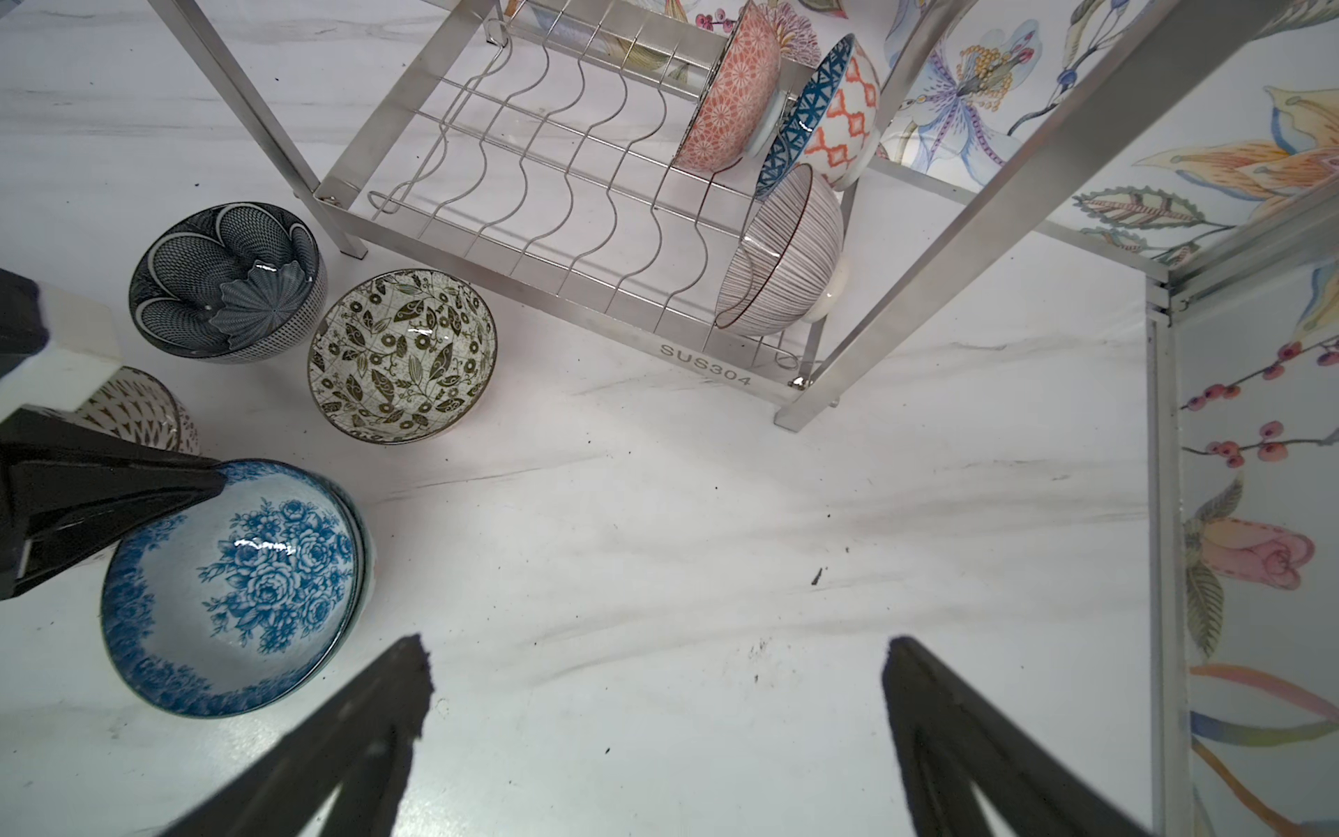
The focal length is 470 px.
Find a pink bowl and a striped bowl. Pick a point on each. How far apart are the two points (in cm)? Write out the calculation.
Pink bowl: at (741, 82), depth ≈ 32.3 cm
Striped bowl: at (788, 254), depth ≈ 26.8 cm
Gap across the image ≈ 12.8 cm
Depth gap = 32.3 - 26.8 = 5.5 cm
Distance = √(gap across the image² + depth gap²) = √(12.8² + 5.5²) = 13.9 cm
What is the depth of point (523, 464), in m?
0.344
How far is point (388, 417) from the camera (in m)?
0.328
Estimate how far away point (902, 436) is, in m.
0.373
